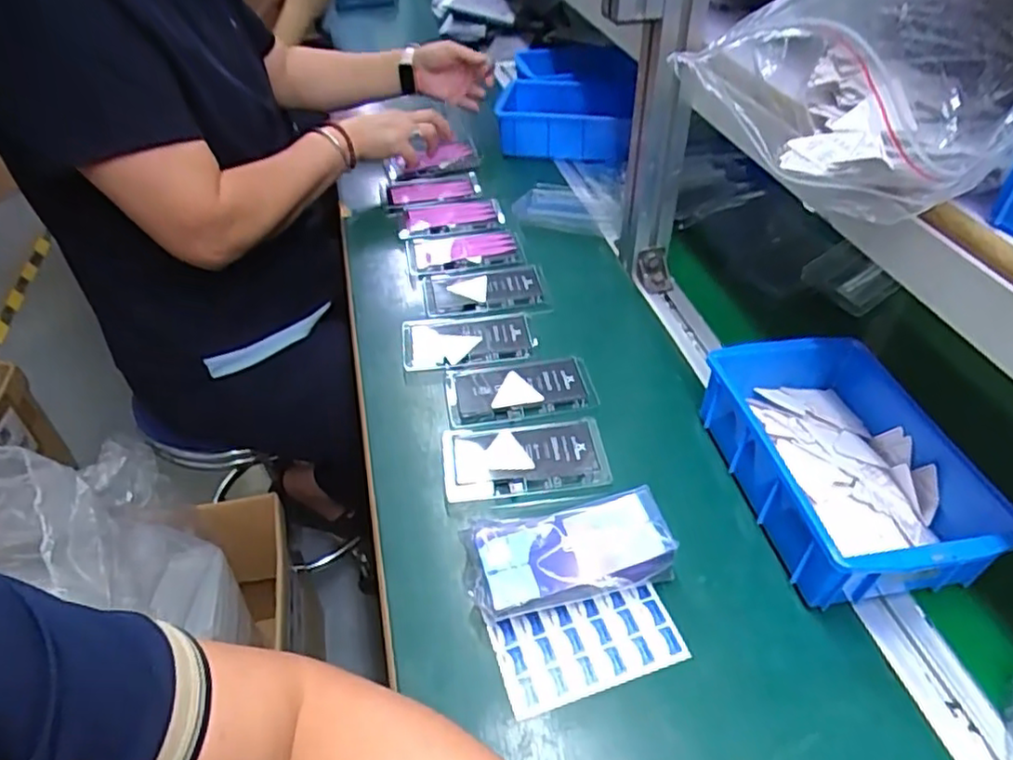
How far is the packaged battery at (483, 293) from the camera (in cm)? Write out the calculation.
Edge pixels: (424, 298), (542, 285)
Physical size ~ 12.4 cm
Size in the image = sqrt((542 - 424)**2 + (298 - 285)**2) = 119 px
Focal length ~ 650 px
Distance from the camera = focal length * physical size / size in the image = 650 * 12.4 / 119 = 67.7 cm
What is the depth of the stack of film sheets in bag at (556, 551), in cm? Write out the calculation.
Edge pixels: (468, 579), (670, 530)
Physical size ~ 14.1 cm
Size in the image = sqrt((670 - 468)**2 + (579 - 530)**2) = 208 px
Distance from the camera = focal length * physical size / size in the image = 650 * 14.1 / 208 = 44.1 cm
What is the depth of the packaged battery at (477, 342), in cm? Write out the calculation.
Edge pixels: (402, 349), (535, 338)
Physical size ~ 12.9 cm
Size in the image = sqrt((535 - 402)**2 + (349 - 338)**2) = 133 px
Distance from the camera = focal length * physical size / size in the image = 650 * 12.9 / 133 = 63.0 cm
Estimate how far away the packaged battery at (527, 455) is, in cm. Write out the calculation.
Edge pixels: (443, 469), (605, 453)
Physical size ~ 13.0 cm
Size in the image = sqrt((605 - 443)**2 + (469 - 453)**2) = 163 px
Distance from the camera = focal length * physical size / size in the image = 650 * 13.0 / 163 = 51.8 cm
